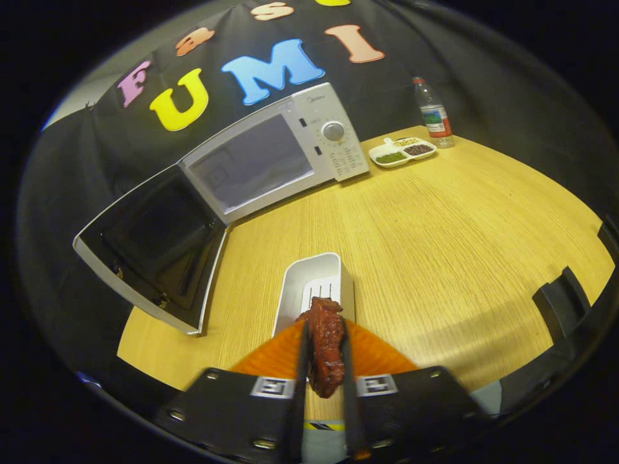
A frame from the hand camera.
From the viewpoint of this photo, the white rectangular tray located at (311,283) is 25.0 cm away.
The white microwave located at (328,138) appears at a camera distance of 35.3 cm.
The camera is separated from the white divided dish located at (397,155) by 40.9 cm.
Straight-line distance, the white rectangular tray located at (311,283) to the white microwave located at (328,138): 29.1 cm.
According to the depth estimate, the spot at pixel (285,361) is 8.6 cm from the camera.
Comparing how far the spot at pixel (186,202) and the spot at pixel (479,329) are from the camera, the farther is the spot at pixel (186,202).
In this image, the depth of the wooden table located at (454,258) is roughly 18.5 cm.
